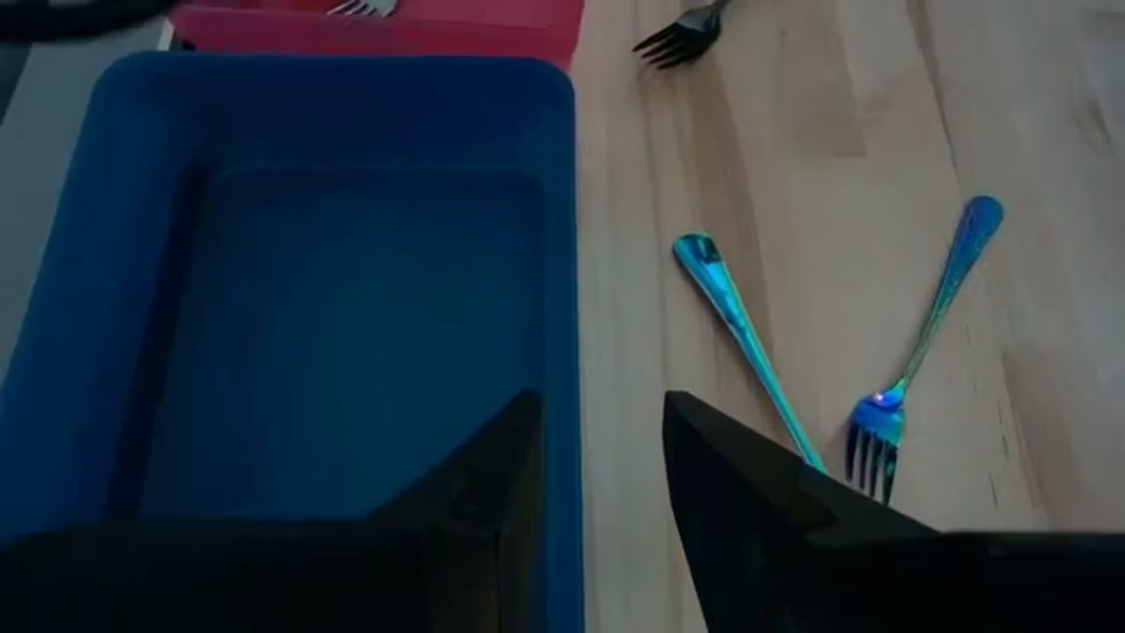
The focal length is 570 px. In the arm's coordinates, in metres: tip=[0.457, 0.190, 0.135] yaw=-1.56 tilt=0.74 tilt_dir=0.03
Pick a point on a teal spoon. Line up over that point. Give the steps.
Teal spoon: at (739, 334)
Spot straight below the gripper: (599, 493)
Gap right in the picture ~ 0.066 m
Gap up in the picture ~ 0.067 m
Picture right, in the arm's axes = (cos(yaw), sin(yaw)) = (cos(-1.56), sin(-1.56)) = (0.011, -1.000)
Picture up, in the arm's axes = (-sin(yaw), cos(yaw)) = (1.000, 0.011)
Move = gap right * picture right + gap up * picture up = 0.066 * (0.011, -1.000) + 0.067 * (1.000, 0.011) = (0.068, -0.065) m
Goal = tip + move = (0.457, 0.190) + (0.068, -0.065) = (0.525, 0.125) m
Distance to move = sqrt(0.068**2 + (-0.065)**2) = 0.094 m
Lined up before moving (within 0.02 m)? 0.094 >= 0.02, so no
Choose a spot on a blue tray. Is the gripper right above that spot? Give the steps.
Blue tray: at (334, 301)
Spot straight below the gripper: (599, 493)
Gap right in the picture ~ -0.118 m
Gap up in the picture ~ 0.083 m
Picture right, in the arm's axes = (cos(yaw), sin(yaw)) = (cos(-1.56), sin(-1.56)) = (0.011, -1.000)
Picture up, in the arm's axes = (-sin(yaw), cos(yaw)) = (1.000, 0.011)
Move = gap right * picture right + gap up * picture up = -0.118 * (0.011, -1.000) + 0.083 * (1.000, 0.011) = (0.082, 0.119) m
Goal = tip + move = (0.457, 0.190) + (0.082, 0.119) = (0.539, 0.309) m
Distance to move = sqrt(0.082**2 + 0.119**2) = 0.145 m
Lined up (within 0.02 m)? 0.145 >= 0.02, so no
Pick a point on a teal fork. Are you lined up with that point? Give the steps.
Teal fork: at (923, 334)
Spot straight below the gripper: (599, 493)
Gap right in the picture ~ 0.156 m
Gap up in the picture ~ 0.070 m
Picture right, in the arm's axes = (cos(yaw), sin(yaw)) = (cos(-1.56), sin(-1.56)) = (0.011, -1.000)
Picture up, in the arm's axes = (-sin(yaw), cos(yaw)) = (1.000, 0.011)
Move = gap right * picture right + gap up * picture up = 0.156 * (0.011, -1.000) + 0.070 * (1.000, 0.011) = (0.072, -0.155) m
Goal = tip + move = (0.457, 0.190) + (0.072, -0.155) = (0.529, 0.035) m
Distance to move = sqrt(0.072**2 + (-0.155)**2) = 0.171 m
Lined up (within 0.02 m)? 0.171 >= 0.02, so no
